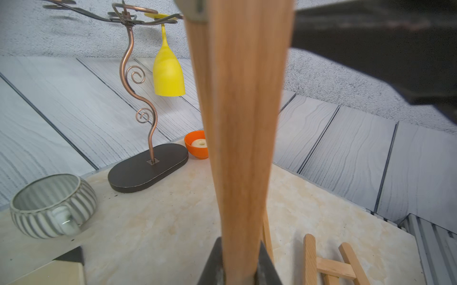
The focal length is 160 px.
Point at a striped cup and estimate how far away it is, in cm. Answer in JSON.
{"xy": [53, 205], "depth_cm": 25.5}
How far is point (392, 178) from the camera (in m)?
0.427
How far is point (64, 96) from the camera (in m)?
0.354
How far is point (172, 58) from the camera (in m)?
0.400
